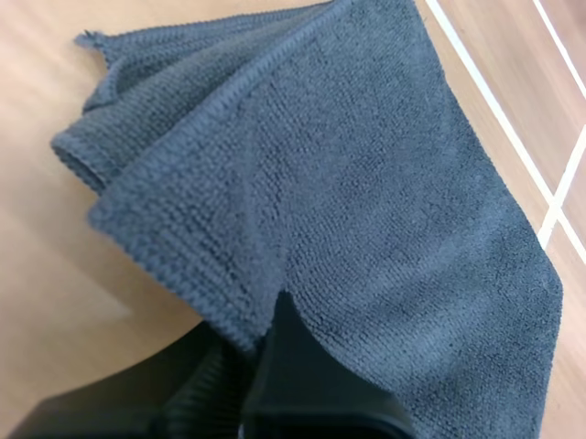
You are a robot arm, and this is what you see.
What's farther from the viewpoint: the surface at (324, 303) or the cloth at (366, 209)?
cloth at (366, 209)
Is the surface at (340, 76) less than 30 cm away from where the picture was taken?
Yes
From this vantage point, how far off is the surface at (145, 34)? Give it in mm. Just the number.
123
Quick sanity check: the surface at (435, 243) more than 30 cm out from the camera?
No
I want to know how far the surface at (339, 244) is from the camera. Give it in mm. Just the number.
143
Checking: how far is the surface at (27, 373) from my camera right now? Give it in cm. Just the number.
9.4
